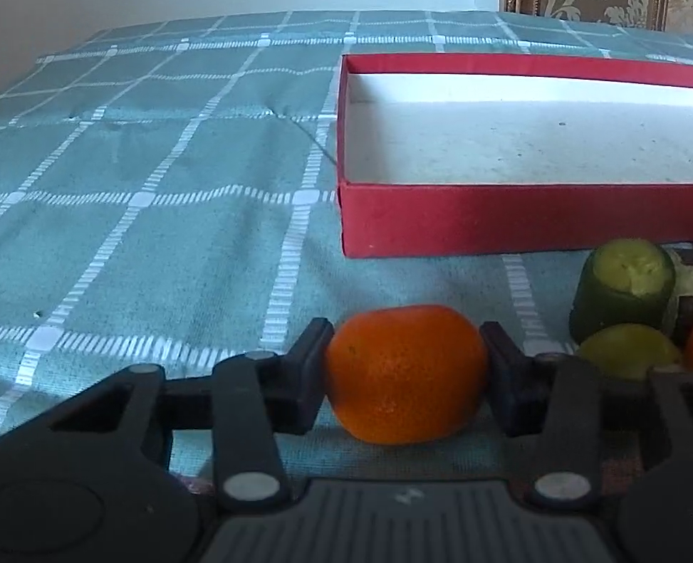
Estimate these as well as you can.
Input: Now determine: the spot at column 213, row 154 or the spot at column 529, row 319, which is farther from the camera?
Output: The spot at column 213, row 154, I'd say.
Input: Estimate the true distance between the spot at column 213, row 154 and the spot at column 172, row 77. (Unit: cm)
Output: Somewhere around 18.0 cm.
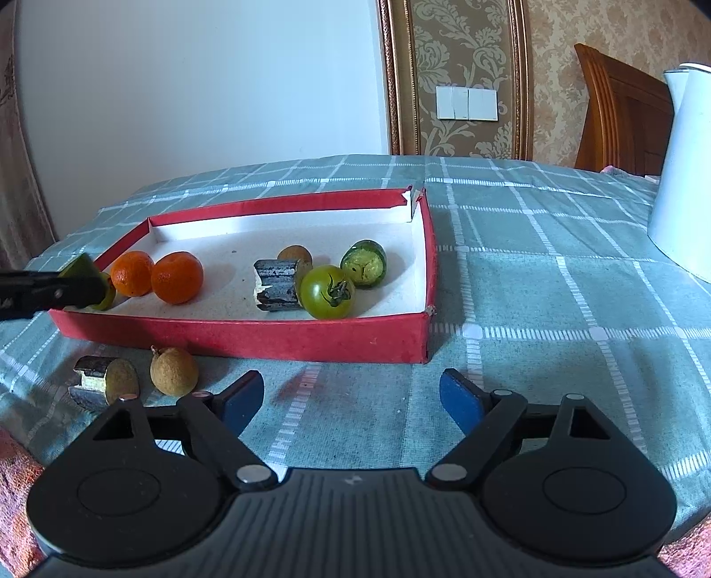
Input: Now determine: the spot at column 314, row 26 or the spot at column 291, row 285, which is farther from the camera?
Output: The spot at column 314, row 26, I'd say.
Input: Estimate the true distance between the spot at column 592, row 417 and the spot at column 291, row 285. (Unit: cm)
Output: Somewhere around 17.2 cm.
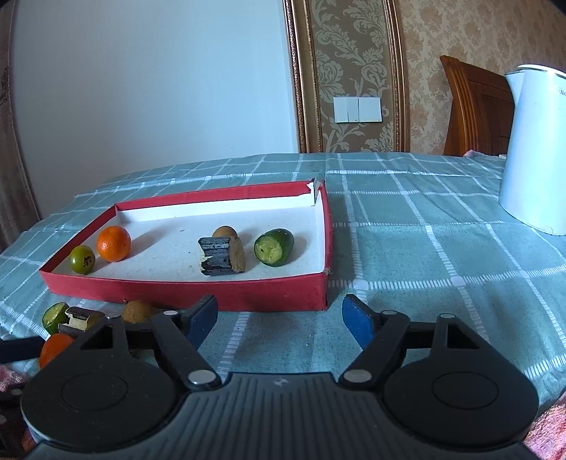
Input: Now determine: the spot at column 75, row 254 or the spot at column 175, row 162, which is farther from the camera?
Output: The spot at column 175, row 162, I'd say.
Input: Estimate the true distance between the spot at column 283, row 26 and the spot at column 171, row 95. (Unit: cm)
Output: Somewhere around 45.2 cm.
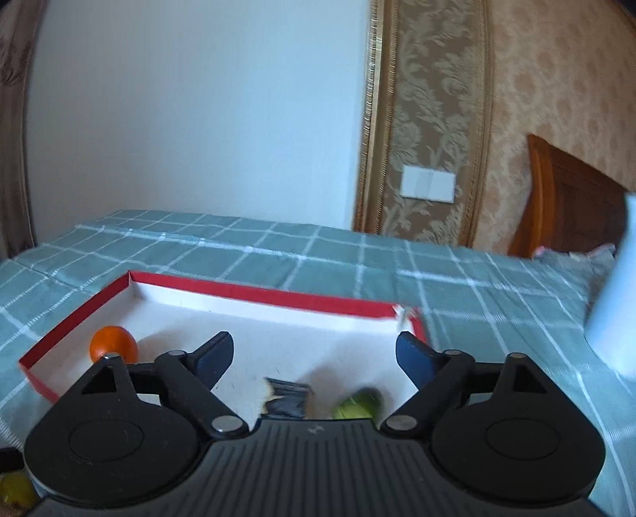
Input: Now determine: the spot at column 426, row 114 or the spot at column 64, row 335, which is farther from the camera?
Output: The spot at column 426, row 114, I'd say.
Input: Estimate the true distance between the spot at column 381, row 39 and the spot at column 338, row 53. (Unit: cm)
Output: Somewhere around 14.1 cm.
